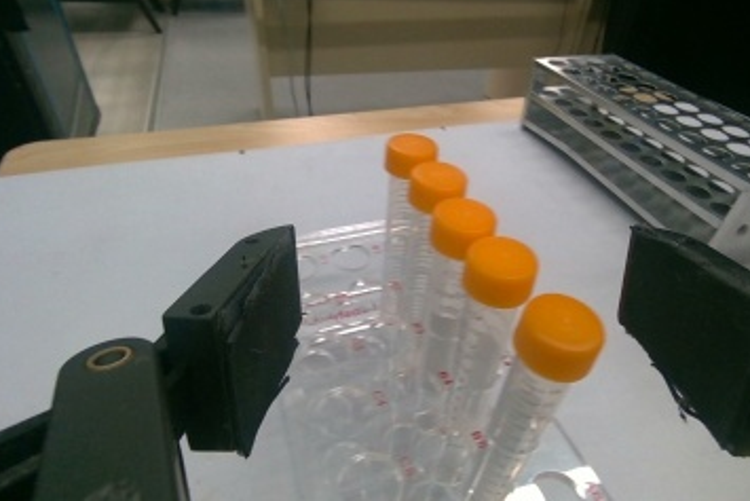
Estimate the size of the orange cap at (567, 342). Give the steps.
Actual size ≈ 1.9 cm
Endpoints: (520, 318), (595, 356)
Apparent size = sqrt((595 - 520)^2 + (356 - 318)^2) = 84 px
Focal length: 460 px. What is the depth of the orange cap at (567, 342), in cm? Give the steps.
Depth = focal length * actual size / apparent size = 460 * 1.9 / 84 = 10.4 cm
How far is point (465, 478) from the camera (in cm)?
13.3
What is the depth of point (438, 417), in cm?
14.7
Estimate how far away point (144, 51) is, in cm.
261.8
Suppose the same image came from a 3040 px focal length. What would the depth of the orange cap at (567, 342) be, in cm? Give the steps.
Depth = focal length * actual size / apparent size = 3040 * 1.9 / 84 = 68.8 cm
